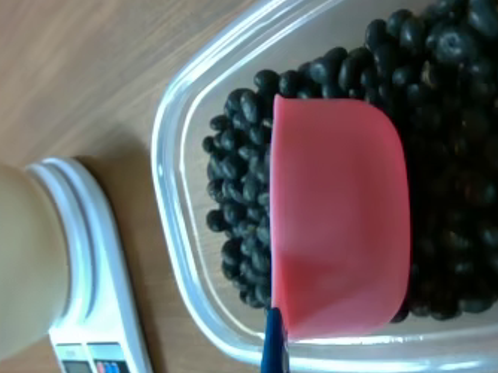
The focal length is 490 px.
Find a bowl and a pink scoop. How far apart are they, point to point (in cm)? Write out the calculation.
Bowl: pixel (315, 11), depth ≈ 14.7 cm
Pink scoop: pixel (339, 170), depth ≈ 12.9 cm
Gap in the image plane ≈ 5.2 cm
Depth gap = 14.7 − 12.9 = 1.8 cm
Distance = √(gap in the image plane² + depth gap²) = √(5.2² + 1.8²) = 5.5 cm
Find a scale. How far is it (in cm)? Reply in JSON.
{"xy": [97, 339], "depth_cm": 39.5}
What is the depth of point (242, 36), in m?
0.163
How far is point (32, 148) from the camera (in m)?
0.489
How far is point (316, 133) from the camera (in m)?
0.132
